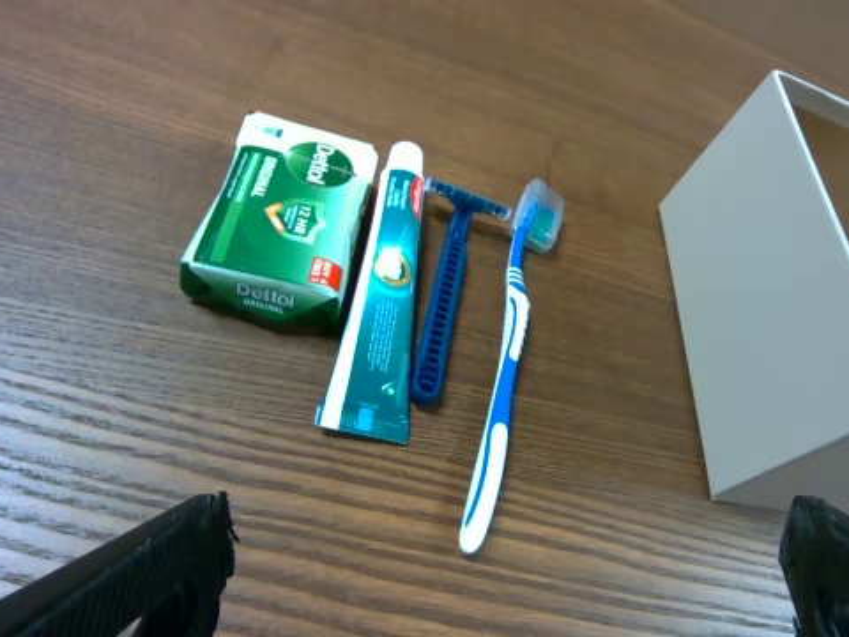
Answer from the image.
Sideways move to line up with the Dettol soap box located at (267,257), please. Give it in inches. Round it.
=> left: 3
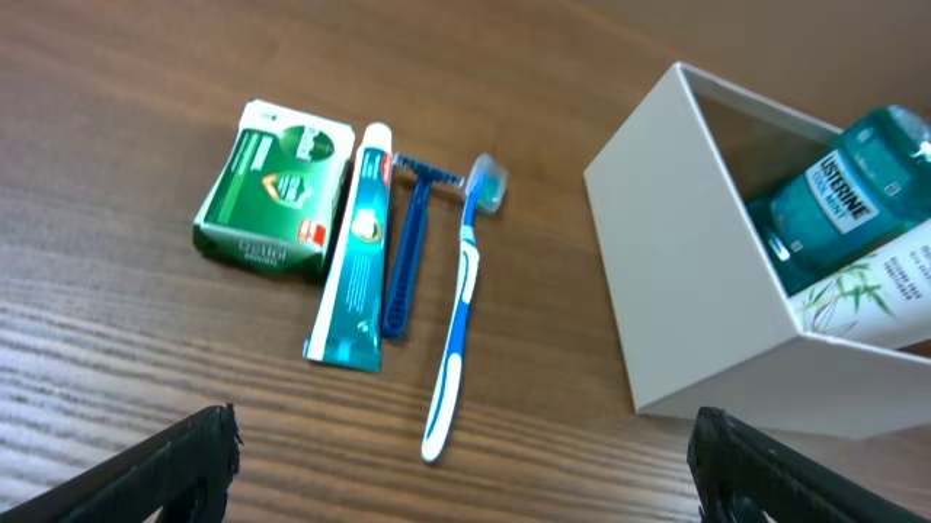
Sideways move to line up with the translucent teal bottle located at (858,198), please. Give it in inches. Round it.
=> right: 10
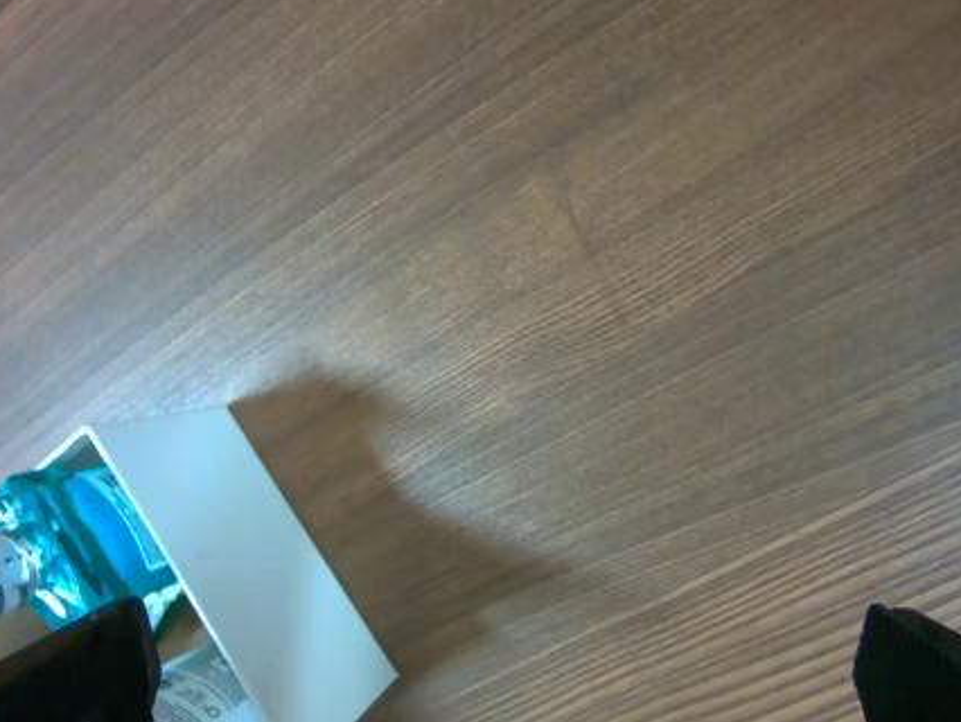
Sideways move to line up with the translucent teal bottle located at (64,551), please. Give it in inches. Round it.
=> left: 8
